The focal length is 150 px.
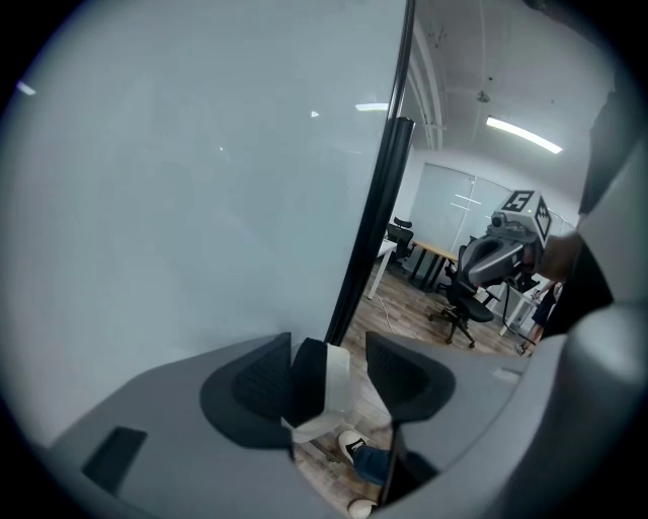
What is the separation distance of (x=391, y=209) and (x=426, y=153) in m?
3.95

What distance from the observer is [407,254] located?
9.399 feet

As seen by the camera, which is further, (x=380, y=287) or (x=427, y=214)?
(x=427, y=214)

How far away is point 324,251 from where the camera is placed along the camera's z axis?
0.10 meters

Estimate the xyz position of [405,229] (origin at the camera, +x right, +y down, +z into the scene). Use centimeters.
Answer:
(144.7, -53.1, 257.4)

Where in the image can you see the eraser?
(322, 383)

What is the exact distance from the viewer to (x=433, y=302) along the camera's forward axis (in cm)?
213.3

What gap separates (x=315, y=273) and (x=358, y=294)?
0.09m

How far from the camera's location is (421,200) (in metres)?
2.87

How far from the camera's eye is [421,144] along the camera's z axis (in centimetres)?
254.1

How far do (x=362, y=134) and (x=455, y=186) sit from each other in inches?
148.26

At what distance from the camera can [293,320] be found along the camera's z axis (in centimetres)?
10.7

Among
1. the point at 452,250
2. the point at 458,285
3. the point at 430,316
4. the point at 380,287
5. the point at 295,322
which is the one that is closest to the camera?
the point at 295,322

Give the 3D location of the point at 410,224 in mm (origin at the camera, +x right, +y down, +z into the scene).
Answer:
(1547, -626, 2553)

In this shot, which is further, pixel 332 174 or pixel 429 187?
pixel 429 187

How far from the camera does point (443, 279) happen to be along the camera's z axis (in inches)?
104.99

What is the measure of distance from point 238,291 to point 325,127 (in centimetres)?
8.5

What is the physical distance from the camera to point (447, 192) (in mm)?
2524
